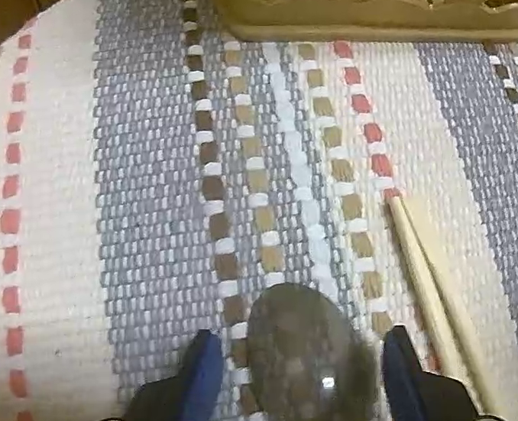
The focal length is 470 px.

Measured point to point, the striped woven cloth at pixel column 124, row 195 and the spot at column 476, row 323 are 0.120 m apart.
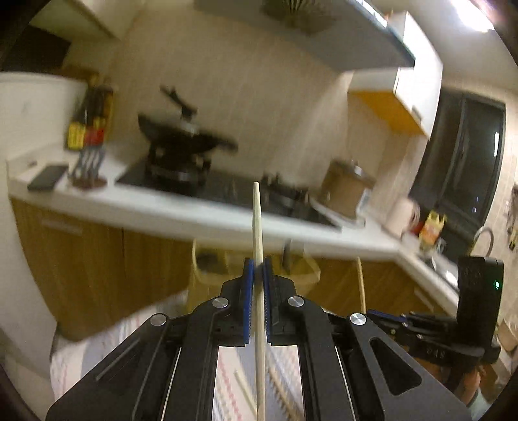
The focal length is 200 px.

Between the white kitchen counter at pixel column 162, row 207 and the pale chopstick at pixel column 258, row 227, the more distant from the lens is the white kitchen counter.
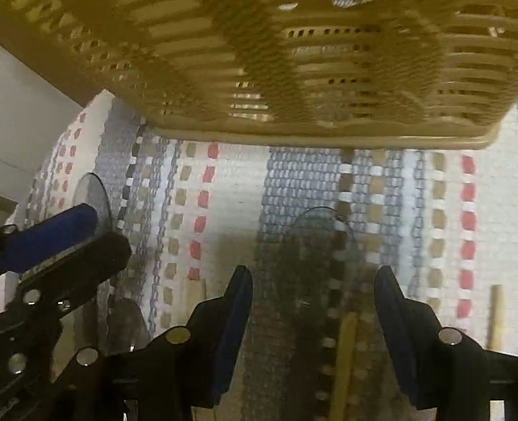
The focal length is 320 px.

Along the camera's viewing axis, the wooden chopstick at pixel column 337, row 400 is 0.119 m out.
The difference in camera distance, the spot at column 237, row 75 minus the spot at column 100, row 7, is 0.032 m.
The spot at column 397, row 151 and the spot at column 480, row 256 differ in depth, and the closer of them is the spot at column 480, row 256.
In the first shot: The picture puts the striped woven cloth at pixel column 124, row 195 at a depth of 0.147 m.
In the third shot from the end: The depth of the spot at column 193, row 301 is 0.135 m.
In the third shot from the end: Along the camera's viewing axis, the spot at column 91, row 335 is 0.130 m out.
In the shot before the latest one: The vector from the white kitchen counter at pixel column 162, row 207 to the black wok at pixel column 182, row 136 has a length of 0.217 m.
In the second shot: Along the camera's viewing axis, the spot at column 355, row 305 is 0.896 m out.
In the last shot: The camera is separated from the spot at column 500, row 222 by 0.109 m.
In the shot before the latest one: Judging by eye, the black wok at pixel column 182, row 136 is 0.471 m from the camera.
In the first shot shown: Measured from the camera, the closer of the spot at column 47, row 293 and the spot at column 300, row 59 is the spot at column 47, row 293.
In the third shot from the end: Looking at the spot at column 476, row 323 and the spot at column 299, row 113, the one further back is the spot at column 299, row 113.
